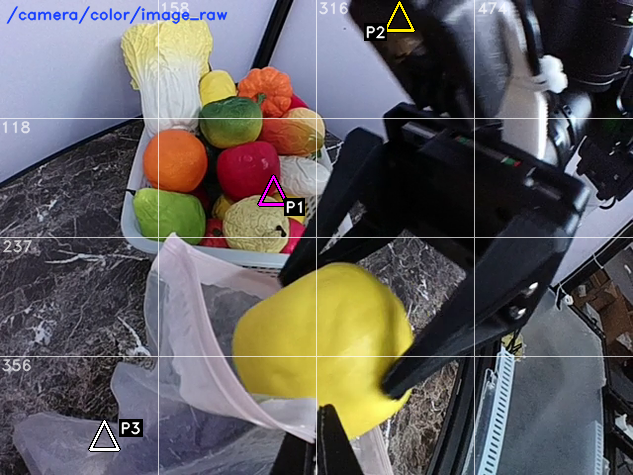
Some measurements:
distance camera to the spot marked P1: 389 millimetres
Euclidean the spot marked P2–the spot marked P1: 325 millimetres
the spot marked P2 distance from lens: 70 millimetres
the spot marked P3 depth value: 243 millimetres
